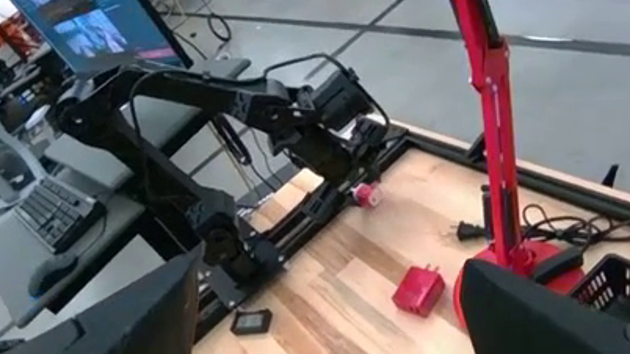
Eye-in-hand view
Question: How distant is the point at (322, 245) from the point at (275, 290)? (in inches) Format: JSON
Answer: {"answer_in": 4.3}

Question: How distant is the point at (123, 340) from the point at (375, 246)? (in inches) Format: JSON
Answer: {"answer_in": 29.0}

Question: How distant is the point at (618, 0) from the point at (624, 68)? (in inches) Format: JSON
Answer: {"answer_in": 22.7}

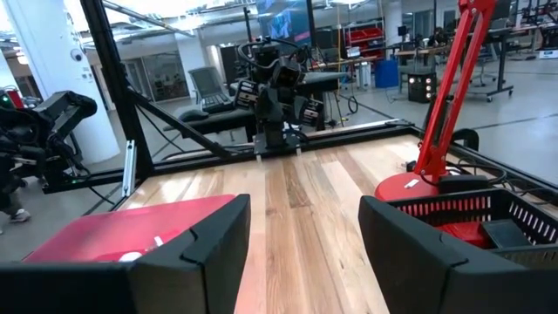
Question: How distant is the point at (21, 25) from the point at (234, 24)? (in inches) Format: JSON
Answer: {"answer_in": 118.1}

Question: How distant is the point at (367, 105) from the point at (495, 37)? (in inches) Format: JSON
Answer: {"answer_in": 83.8}

Question: How distant is the point at (499, 76) from the point at (385, 282)? (in inches) Format: JSON
Answer: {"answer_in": 240.2}

